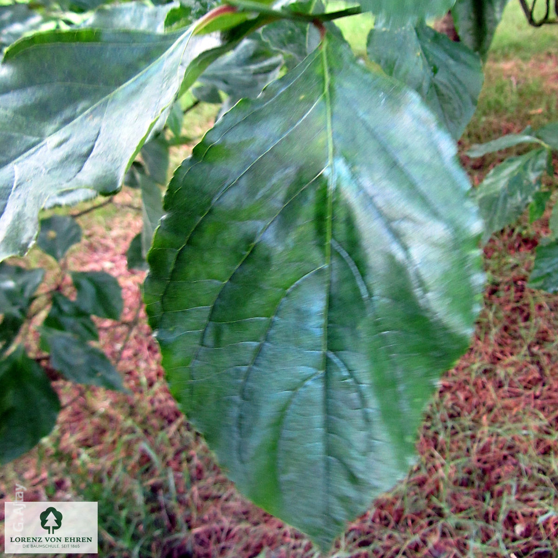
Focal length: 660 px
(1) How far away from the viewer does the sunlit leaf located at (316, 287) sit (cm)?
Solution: Roughly 15.8 cm.
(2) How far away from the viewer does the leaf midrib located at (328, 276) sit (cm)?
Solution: Roughly 15.7 cm.
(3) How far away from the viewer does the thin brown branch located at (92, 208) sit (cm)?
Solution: Roughly 35.2 cm.
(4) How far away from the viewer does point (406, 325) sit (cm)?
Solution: Roughly 15.5 cm.
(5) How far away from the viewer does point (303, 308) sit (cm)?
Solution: Roughly 15.8 cm.
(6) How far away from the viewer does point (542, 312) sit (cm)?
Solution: Roughly 47.2 cm.
